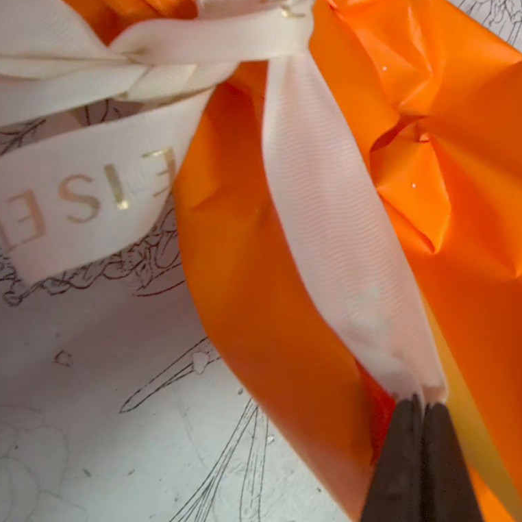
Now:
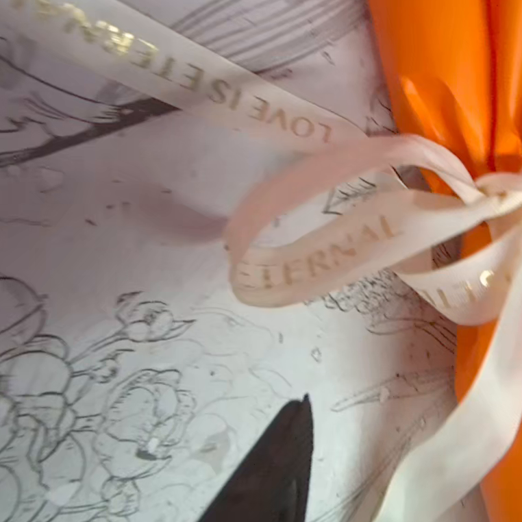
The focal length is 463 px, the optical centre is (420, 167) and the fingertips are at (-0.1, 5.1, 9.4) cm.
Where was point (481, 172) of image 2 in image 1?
[127, 24]
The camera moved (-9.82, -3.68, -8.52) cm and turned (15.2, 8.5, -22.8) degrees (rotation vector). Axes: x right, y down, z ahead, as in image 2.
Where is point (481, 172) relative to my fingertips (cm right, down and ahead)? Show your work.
Same point in image 1: (127, 24)
Lens distortion: small
Without the rotation = (127, 24) rotated by (-15.2, -8.5, 22.8) degrees = (110, 25)
Shift in x = 110 - 481 = -371 px
Pixels from centre = 110 - 420 = -310 px
Depth = (focal length × move right - pixels from centre × move ahead) / shift = (463 × (-9.82) - (-310) × (-8.52)) / (-371) = (-4546.66 - 2641.2) / (-371) = -7187.86 / (-371) = 19.4 cm
Right of the camera = (x - centre x) × depth / focal length = (481 - 420) × 19.4 / 463 = 2.6 cm
Down from the camera = (y - centre y) × depth / focal length = (172 - 167) × 19.4 / 463 = 0.2 cm
Offset = (right, down, depth) - fingertips = (2.6, 0.2, 19.4) - (-0.1, 5.1, 9.4) = (2.7, -4.9, 10.0) cm
Between the fingers? no
